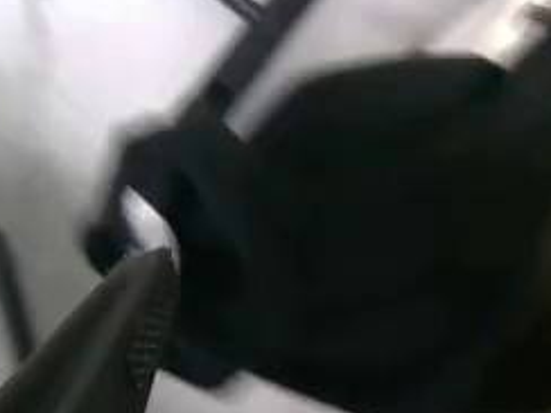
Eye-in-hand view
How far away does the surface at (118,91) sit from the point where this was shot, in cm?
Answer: 62.6 centimeters.
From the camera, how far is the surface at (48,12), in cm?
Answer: 62.2 centimeters.
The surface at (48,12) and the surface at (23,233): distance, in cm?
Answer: 17.4 centimeters.
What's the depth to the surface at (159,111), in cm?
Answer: 63.0 centimeters.
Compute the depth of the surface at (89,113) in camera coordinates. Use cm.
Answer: 61.9 centimeters.
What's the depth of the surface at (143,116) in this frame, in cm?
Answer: 62.9 centimeters.
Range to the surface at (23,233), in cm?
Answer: 59.9 centimeters.
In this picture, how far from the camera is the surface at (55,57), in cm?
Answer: 61.9 centimeters.
